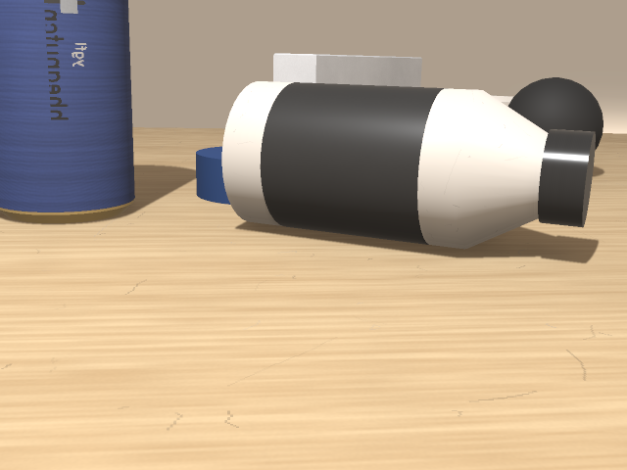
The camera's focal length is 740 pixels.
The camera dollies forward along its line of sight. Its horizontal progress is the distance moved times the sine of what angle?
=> 76 deg
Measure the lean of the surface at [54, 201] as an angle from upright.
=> 0 deg
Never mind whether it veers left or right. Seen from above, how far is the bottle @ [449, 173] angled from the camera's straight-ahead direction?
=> 66 deg
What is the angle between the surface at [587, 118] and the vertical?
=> 14 deg
